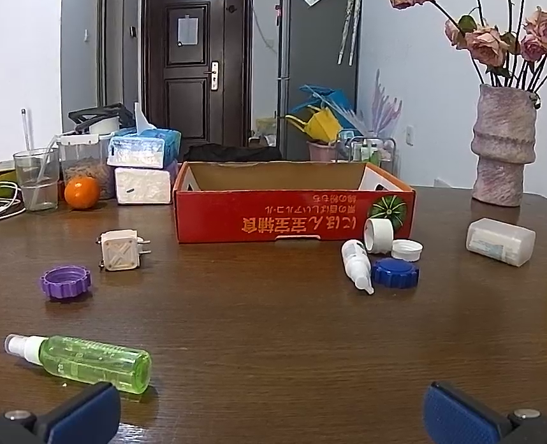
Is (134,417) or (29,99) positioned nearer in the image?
(134,417)

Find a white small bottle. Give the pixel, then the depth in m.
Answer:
[356, 265], 0.516 m

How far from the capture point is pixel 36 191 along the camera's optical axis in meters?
0.777

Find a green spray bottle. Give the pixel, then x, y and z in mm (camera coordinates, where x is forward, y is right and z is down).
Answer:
(81,355), at (323, -142, 97)

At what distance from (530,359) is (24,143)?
10.550 ft

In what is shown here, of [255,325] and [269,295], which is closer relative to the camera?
[255,325]

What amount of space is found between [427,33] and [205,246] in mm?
1814

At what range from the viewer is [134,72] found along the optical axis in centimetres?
473.3

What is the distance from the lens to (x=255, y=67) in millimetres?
4962

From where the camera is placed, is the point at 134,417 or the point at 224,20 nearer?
the point at 134,417

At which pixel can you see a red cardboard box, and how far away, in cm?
[295, 220], 64.5 cm

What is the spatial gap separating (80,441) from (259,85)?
515.2 centimetres

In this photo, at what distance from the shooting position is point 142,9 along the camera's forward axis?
4.699m

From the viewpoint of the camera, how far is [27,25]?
2.656m

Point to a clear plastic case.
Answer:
(499, 241)

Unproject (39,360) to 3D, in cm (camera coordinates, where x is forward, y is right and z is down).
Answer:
(33.0, -18.4, 10.5)

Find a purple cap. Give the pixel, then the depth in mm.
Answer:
(65, 282), 458 mm

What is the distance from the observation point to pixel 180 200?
0.617m

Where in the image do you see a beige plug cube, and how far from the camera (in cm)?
[120,250], 53.9 cm

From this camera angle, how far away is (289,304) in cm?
47.4

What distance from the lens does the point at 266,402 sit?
0.325 metres

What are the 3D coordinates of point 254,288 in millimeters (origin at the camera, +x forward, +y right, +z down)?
(509, -20, 72)

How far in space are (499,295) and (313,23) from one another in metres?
3.138
